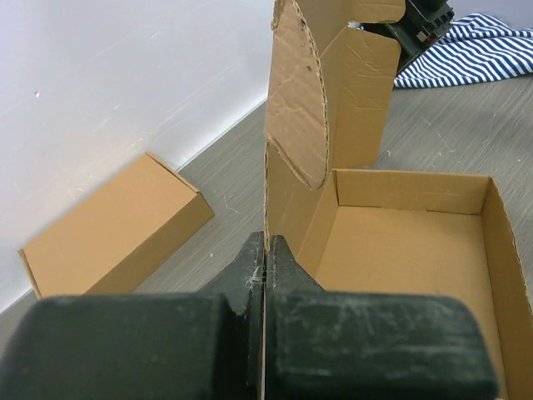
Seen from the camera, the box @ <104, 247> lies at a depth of 47 centimeters.
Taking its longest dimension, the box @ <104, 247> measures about 26 centimeters.
